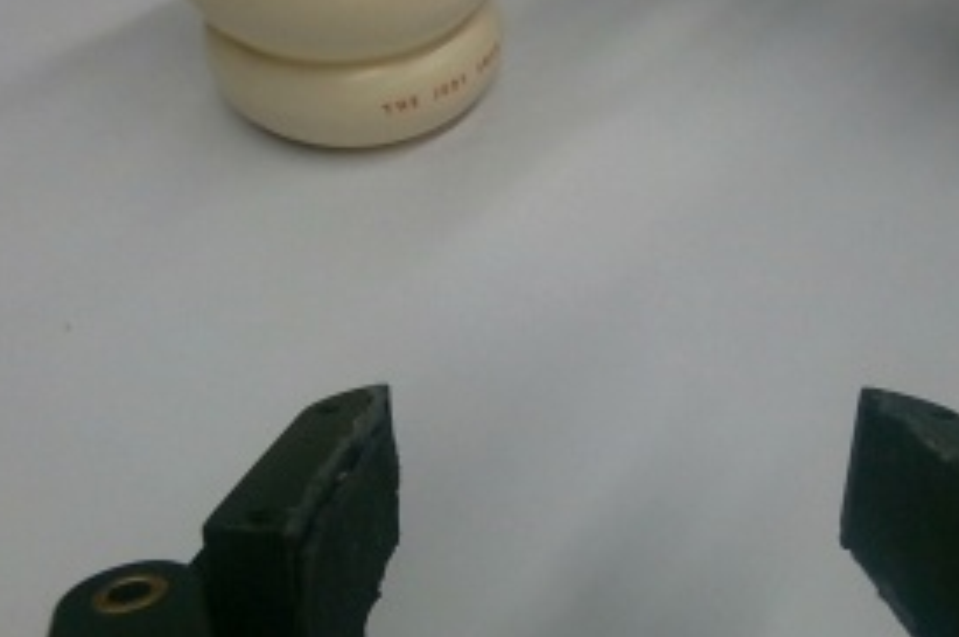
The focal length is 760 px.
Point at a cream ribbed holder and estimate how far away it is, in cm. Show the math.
Pixel: (351, 54)
Endpoints: (208, 59), (498, 59)
Span in the image = 498 - 208 = 290 px
Actual span ~ 9.5 cm
Distance = focal length * actual span / span in the image = 760 * 9.5 / 290 = 24.9 cm
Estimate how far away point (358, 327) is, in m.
0.22
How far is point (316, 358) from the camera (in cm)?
21.3
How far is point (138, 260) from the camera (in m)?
0.23
